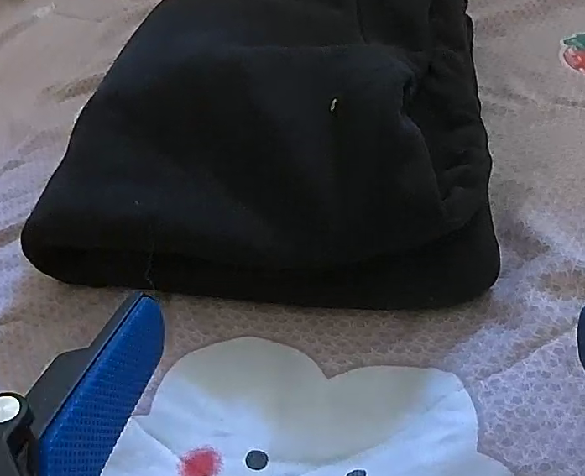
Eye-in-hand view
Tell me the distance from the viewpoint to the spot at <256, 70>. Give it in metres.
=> 0.213
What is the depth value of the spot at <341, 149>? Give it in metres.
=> 0.187
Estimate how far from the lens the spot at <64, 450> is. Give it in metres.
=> 0.076
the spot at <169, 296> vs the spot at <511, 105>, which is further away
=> spot at <511, 105>
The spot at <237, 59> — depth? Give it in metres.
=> 0.218
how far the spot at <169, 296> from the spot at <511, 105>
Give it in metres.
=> 0.196
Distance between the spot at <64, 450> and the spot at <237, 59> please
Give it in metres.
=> 0.183
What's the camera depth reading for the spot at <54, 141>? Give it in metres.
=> 0.323
